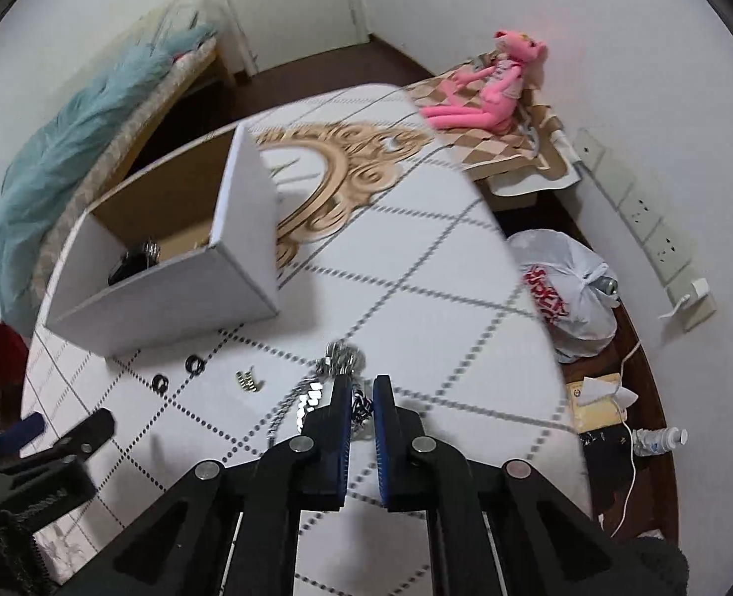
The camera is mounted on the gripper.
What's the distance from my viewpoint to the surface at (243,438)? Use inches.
roughly 5.8 inches
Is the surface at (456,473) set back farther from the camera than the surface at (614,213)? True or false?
false
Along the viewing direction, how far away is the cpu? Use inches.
no cpu in view
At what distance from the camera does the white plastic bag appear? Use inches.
roughly 16.7 inches
